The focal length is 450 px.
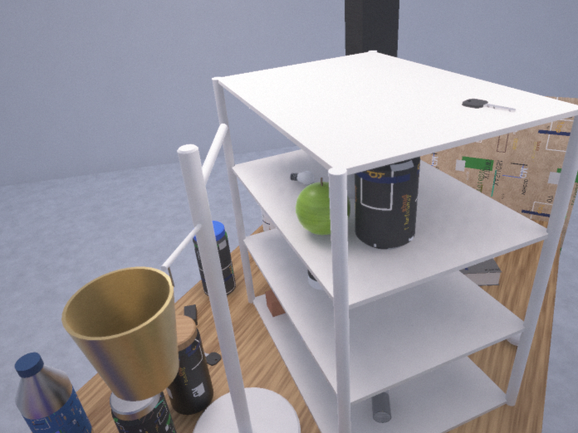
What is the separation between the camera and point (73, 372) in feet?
5.49

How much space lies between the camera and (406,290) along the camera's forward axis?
65.7cm

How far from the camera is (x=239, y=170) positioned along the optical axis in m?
0.72

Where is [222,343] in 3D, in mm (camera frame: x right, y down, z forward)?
(-78, 151, 531)

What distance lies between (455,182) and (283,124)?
29.6cm

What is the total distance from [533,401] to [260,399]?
400 millimetres

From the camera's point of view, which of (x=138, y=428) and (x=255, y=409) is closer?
(x=138, y=428)

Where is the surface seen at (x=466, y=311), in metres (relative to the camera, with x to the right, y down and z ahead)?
(0.242, 0.129, 0.612)

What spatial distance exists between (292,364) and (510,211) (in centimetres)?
41.1

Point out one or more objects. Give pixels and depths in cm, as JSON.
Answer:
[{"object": "jar", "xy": [387, 204], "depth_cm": 46.8}, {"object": "battery", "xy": [381, 407], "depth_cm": 62.9}, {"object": "cup", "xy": [120, 310], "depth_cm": 41.6}]

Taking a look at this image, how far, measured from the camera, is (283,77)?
25.14 inches

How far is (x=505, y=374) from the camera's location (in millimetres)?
698

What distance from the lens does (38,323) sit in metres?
1.92

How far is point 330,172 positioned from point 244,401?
0.38 metres

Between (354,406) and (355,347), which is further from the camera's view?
(354,406)

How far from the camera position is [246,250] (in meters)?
0.82

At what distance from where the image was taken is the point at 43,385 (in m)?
0.57
